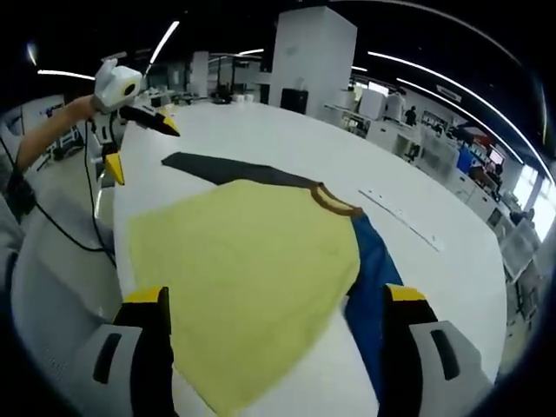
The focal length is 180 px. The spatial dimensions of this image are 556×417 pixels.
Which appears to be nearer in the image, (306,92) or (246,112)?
(246,112)

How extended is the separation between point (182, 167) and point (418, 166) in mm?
1924

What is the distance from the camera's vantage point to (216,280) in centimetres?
23.5

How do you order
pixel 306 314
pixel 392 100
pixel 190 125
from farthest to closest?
pixel 392 100 > pixel 190 125 > pixel 306 314

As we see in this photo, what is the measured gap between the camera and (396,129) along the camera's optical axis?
1.73 metres

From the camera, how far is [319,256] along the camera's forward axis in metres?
0.28

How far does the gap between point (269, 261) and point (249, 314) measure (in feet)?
0.29

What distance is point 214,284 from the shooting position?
0.23 metres

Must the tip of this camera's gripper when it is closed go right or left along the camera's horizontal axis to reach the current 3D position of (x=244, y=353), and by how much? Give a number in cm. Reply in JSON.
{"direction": "left", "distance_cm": 4.7}

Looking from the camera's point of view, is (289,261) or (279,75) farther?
(279,75)

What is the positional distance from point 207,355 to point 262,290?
118 mm

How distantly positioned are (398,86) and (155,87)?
8.16 meters

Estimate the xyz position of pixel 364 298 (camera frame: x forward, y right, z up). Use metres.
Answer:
(0.219, 0.127, -0.129)

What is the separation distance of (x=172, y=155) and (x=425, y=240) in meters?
0.78

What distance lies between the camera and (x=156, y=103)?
3.78 metres

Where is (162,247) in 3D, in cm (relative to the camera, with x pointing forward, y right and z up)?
(26.0, -18.8, -6.4)

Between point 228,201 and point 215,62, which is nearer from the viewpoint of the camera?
point 228,201

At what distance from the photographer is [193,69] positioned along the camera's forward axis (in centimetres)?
445.5

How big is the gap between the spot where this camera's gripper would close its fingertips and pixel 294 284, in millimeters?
129

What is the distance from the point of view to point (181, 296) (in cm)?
20.4

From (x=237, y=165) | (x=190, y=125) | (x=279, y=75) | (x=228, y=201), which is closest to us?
(x=228, y=201)

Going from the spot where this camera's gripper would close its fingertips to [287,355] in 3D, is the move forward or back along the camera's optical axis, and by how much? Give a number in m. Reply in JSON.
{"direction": "forward", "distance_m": 0.035}

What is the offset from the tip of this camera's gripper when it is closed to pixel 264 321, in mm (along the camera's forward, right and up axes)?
(70, -25, -85)

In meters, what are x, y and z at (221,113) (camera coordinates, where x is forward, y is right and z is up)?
(1.041, -0.354, 0.619)

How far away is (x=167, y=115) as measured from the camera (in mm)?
1011

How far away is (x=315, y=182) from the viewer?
46.1 centimetres

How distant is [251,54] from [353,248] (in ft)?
22.22
